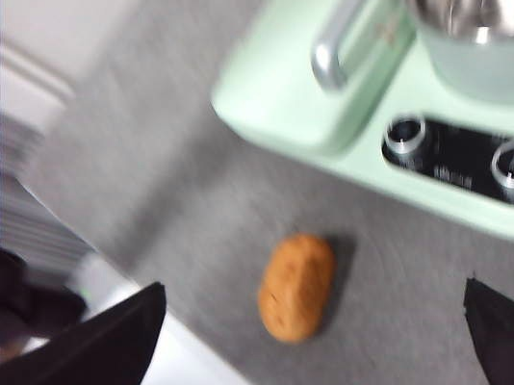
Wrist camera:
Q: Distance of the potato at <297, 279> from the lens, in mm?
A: Roughly 355 mm from the viewpoint.
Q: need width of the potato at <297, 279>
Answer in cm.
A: My estimate is 5.8 cm.
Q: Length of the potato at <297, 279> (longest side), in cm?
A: 9.1 cm.
